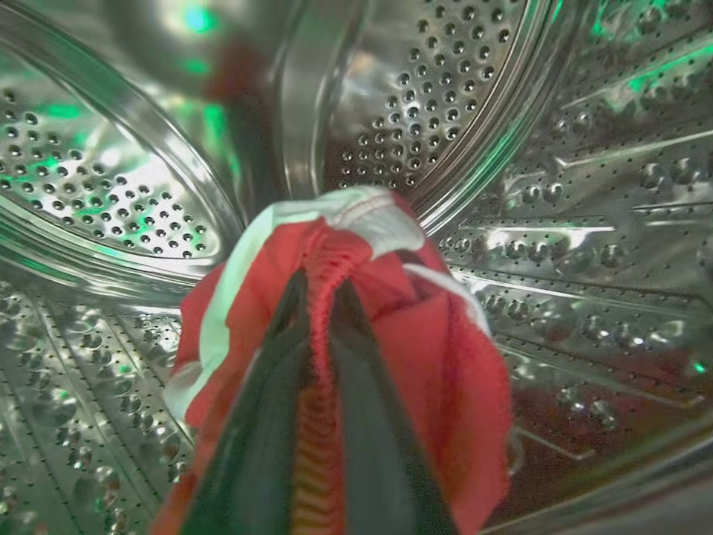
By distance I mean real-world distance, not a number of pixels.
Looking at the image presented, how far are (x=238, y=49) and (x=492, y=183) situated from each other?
23.7 cm

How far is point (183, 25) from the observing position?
0.754ft

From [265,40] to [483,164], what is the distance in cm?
20.8

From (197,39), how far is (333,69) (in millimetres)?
99

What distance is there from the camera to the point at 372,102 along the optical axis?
0.999ft

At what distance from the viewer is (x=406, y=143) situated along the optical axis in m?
0.327

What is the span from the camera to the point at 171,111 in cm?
27.2

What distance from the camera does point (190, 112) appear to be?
0.275 meters

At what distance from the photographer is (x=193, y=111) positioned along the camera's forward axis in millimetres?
275

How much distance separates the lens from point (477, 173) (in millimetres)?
336

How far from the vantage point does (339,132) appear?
0.312 m

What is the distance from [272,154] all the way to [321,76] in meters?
0.073

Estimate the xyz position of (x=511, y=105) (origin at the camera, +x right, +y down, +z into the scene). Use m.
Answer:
(0.131, -0.138, 0.314)

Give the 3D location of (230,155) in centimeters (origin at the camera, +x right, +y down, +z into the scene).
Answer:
(-10.7, -9.5, 30.0)

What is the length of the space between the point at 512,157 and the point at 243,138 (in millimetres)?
232

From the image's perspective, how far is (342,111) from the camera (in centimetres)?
30.1

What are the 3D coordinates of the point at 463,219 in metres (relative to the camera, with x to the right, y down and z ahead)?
(0.097, -0.044, 0.342)

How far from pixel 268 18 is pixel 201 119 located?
0.304 ft
